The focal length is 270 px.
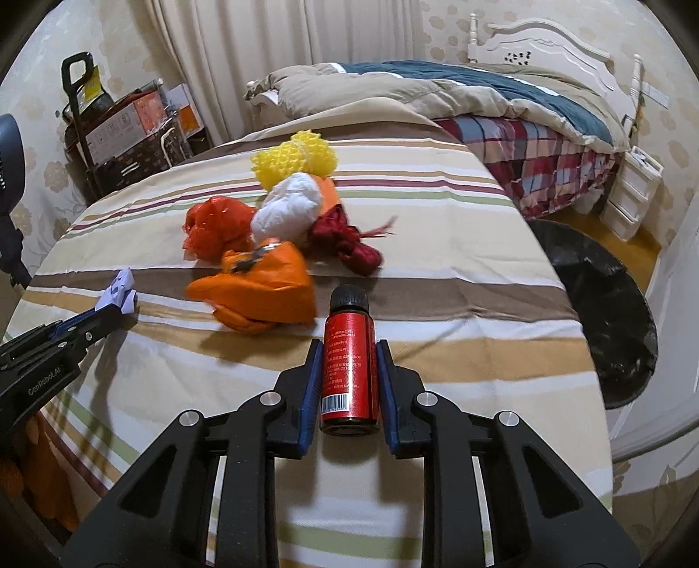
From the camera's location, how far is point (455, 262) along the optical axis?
0.544ft

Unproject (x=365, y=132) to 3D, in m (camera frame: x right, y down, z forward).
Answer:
(0.020, -0.205, 0.330)

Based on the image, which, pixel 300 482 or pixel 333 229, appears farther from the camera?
pixel 333 229

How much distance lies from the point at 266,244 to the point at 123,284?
131 millimetres

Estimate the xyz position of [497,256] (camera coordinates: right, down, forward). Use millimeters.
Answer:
(101, -18, 166)

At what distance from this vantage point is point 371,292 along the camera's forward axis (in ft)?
0.52

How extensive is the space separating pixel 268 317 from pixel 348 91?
48.8 centimetres

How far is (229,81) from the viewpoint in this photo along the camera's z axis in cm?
133.2

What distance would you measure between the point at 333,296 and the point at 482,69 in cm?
224.5

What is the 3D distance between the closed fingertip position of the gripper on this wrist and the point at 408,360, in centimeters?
2.8

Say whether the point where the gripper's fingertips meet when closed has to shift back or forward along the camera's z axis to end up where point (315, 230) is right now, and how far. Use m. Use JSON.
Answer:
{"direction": "forward", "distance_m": 0.028}

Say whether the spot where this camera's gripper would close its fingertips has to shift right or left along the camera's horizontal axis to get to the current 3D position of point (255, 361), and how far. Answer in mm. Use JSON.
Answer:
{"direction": "left", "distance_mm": 52}

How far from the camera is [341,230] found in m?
0.15

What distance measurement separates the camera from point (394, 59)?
5.558 feet

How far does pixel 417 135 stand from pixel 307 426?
359 mm

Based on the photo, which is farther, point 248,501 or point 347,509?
point 347,509

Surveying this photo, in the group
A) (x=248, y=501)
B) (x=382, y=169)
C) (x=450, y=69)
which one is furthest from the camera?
(x=450, y=69)

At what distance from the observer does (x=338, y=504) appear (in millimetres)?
84

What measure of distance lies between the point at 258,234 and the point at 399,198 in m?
0.12

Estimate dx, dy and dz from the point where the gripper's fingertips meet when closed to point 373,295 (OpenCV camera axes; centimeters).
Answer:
(1.2, -2.9, 2.7)

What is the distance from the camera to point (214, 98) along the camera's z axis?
1.36 m

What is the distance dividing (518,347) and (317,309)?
0.12 metres

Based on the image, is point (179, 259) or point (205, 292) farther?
point (179, 259)

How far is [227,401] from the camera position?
11.9 cm

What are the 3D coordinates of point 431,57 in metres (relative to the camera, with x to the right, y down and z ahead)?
(0.754, -2.088, 1.774)

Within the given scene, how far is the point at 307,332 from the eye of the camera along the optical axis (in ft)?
0.47

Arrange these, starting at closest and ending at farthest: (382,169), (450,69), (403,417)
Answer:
(403,417)
(382,169)
(450,69)
